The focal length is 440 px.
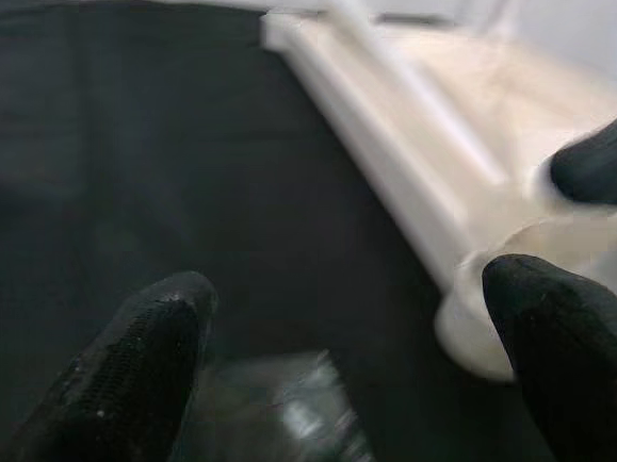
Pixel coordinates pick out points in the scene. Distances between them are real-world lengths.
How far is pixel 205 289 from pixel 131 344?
0.026 m

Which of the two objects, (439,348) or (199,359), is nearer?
(199,359)

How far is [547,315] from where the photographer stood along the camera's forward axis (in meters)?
0.074

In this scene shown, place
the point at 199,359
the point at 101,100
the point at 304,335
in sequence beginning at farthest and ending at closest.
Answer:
the point at 101,100, the point at 304,335, the point at 199,359

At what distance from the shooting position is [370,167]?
28.3 centimetres

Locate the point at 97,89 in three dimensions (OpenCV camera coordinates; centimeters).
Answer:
(-15.4, -10.3, 32.1)

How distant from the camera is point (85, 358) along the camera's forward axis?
69 millimetres

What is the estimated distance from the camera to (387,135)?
0.269 metres

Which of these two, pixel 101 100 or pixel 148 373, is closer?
pixel 148 373

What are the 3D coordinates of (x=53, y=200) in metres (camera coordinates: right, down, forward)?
(-0.132, -0.016, 0.228)

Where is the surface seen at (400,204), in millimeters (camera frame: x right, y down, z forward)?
(54, -15, 256)

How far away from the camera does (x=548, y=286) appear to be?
0.250ft

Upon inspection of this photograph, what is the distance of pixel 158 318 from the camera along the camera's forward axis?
0.077m

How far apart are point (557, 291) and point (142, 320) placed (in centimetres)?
7.2

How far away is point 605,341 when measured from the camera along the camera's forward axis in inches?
2.45

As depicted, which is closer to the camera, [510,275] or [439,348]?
[510,275]

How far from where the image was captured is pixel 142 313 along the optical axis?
0.254 feet

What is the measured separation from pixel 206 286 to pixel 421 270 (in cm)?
15.6

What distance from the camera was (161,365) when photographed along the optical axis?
7.2 centimetres

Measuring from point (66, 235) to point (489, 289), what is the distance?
0.194 m

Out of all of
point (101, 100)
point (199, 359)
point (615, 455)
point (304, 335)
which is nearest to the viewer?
point (615, 455)
